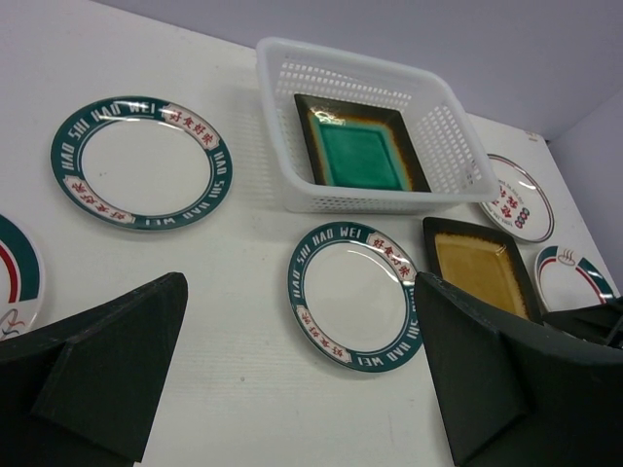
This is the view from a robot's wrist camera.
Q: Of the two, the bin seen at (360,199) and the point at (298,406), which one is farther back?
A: the bin seen at (360,199)
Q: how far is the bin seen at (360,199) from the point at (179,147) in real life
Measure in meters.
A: 0.241 meters
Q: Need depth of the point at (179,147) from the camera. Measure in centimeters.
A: 48.6 centimeters
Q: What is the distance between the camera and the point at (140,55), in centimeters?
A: 54.1 centimeters
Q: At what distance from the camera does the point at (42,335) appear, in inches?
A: 3.3 inches
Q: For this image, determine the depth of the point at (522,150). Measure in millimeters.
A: 849 millimeters
